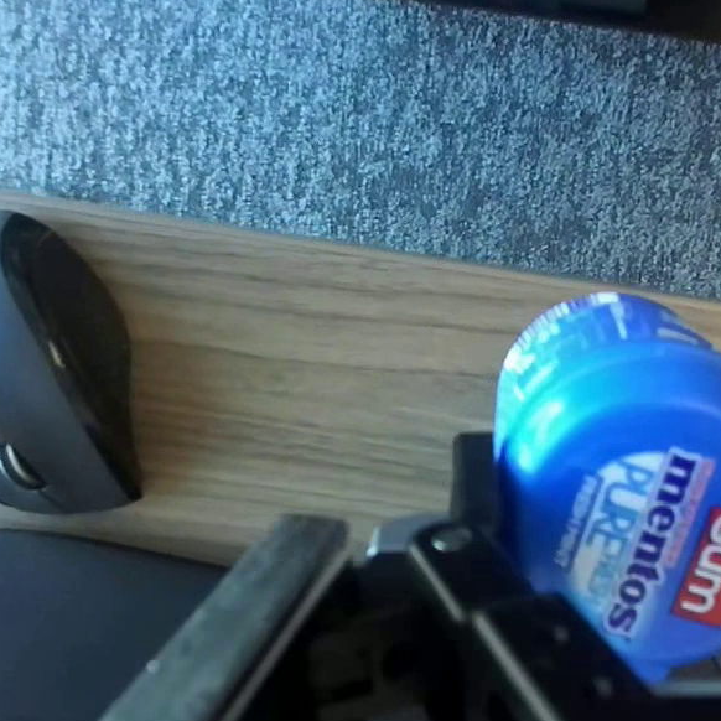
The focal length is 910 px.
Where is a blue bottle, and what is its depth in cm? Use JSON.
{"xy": [643, 444], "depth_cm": 14.3}
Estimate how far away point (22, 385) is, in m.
0.278
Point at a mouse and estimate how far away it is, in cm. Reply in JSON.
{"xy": [15, 328], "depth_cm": 27.6}
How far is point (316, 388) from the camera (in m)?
0.308
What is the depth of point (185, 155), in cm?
105.0
